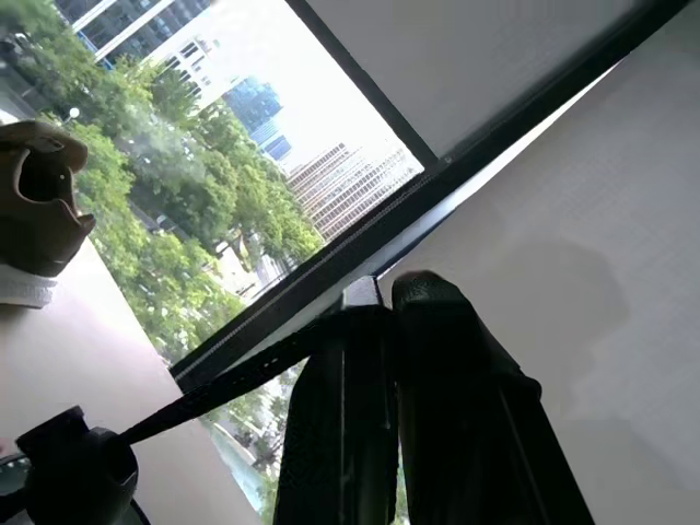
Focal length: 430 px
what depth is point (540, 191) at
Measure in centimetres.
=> 62.6 centimetres.
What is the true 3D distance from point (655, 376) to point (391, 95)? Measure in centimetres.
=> 53.6 centimetres.
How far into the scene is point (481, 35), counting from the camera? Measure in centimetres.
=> 64.9 centimetres.
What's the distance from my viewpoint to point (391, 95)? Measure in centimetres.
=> 65.6 centimetres.
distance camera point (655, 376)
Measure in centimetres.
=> 57.5 centimetres.
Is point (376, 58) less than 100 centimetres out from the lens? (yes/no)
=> Yes.
